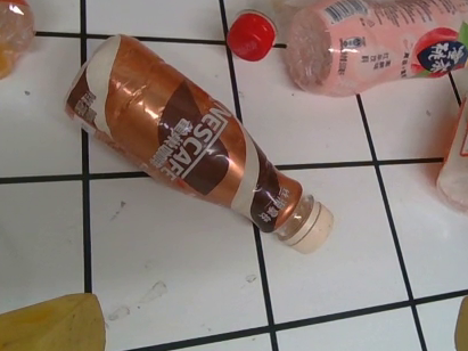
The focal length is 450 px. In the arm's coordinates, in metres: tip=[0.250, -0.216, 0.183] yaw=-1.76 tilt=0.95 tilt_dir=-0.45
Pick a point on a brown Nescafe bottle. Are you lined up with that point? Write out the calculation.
Brown Nescafe bottle: pixel (130, 98)
Spot straight below the gripper: (166, 347)
Offset right in the image ≈ -0.038 m
Offset up in the image ≈ 0.114 m
Image right, in the arm's axes = (cos(yaw), sin(yaw)) = (cos(-1.76), sin(-1.76)) = (-0.188, -0.982)
Image up, in the arm's axes = (-sin(yaw), cos(yaw)) = (0.982, -0.188)
Move = offset right × image right + offset up × image up = -0.038 × (-0.188, -0.982) + 0.114 × (0.982, -0.188) = (0.119, 0.016) m
New position = tip + move = (0.250, -0.216) + (0.119, 0.016) = (0.369, -0.200) m
Length of the move = √(0.119² + 0.016²) = 0.120 m
Lined up (within 0.02 m)? 0.120 ≥ 0.02, so no
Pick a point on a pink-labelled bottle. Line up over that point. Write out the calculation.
Pink-labelled bottle: pixel (350, 45)
Spot straight below the gripper: (166, 347)
Offset right in the image ≈ 0.091 m
Offset up in the image ≈ 0.182 m
Image right, in the arm's axes = (cos(yaw), sin(yaw)) = (cos(-1.76), sin(-1.76)) = (-0.188, -0.982)
Image up, in the arm's axes = (-sin(yaw), cos(yaw)) = (0.982, -0.188)
Move = offset right × image right + offset up × image up = 0.091 × (-0.188, -0.982) + 0.182 × (0.982, -0.188) = (0.162, -0.124) m
New position = tip + move = (0.250, -0.216) + (0.162, -0.124) = (0.412, -0.340) m
Length of the move = √(0.162² + (-0.124)²) = 0.204 m
Lined up before the move (within 0.02 m)? 0.204 ≥ 0.02, so no
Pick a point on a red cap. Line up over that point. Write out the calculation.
Red cap: pixel (251, 37)
Spot straight below the gripper: (166, 347)
Offset right in the image ≈ 0.029 m
Offset up in the image ≈ 0.187 m
Image right, in the arm's axes = (cos(yaw), sin(yaw)) = (cos(-1.76), sin(-1.76)) = (-0.188, -0.982)
Image up, in the arm's axes = (-sin(yaw), cos(yaw)) = (0.982, -0.188)
Move = offset right × image right + offset up × image up = 0.029 × (-0.188, -0.982) + 0.187 × (0.982, -0.188) = (0.178, -0.064) m
New position = tip + move = (0.250, -0.216) + (0.178, -0.064) = (0.428, -0.280) m
Length of the move = √(0.178² + (-0.064)²) = 0.189 m
Lined up before the move (within 0.02 m)? 0.189 ≥ 0.02, so no
